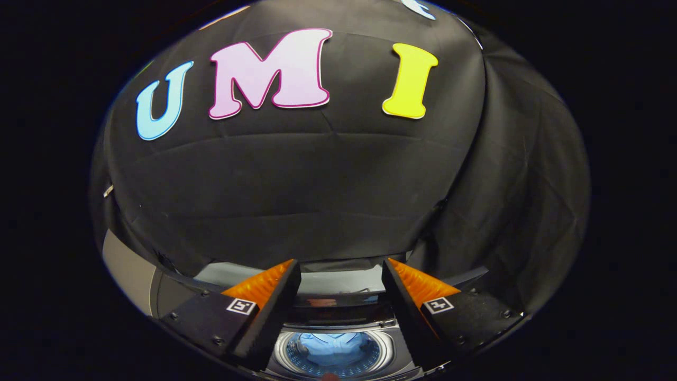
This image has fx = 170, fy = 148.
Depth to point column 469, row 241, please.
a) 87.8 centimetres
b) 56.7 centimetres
b) 56.7 centimetres
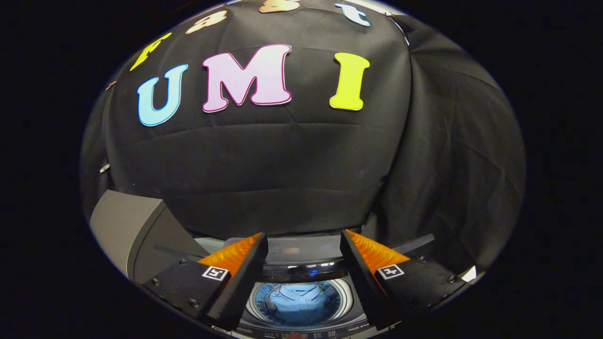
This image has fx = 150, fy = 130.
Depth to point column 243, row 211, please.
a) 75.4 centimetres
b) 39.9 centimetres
a) 75.4 centimetres
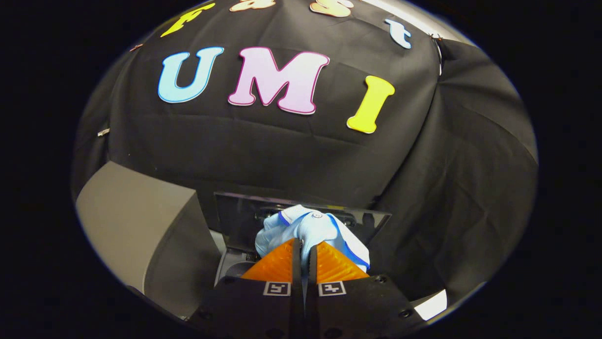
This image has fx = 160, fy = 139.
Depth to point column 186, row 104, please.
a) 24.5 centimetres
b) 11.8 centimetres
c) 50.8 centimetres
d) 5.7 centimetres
c) 50.8 centimetres
